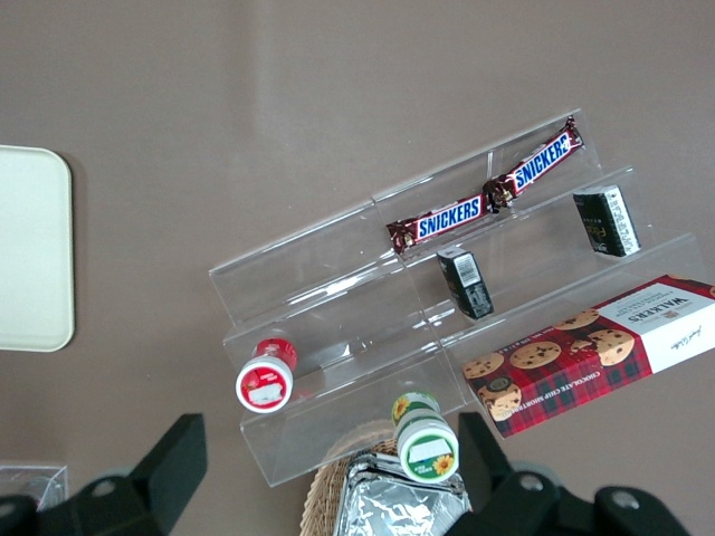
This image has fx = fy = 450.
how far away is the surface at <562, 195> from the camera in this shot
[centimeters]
56.1
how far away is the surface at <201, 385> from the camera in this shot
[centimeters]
59.1
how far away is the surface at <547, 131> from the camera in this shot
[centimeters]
57.0
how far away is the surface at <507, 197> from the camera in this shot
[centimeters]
51.0
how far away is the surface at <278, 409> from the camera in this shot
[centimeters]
44.5
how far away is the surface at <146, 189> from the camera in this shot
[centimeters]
55.5
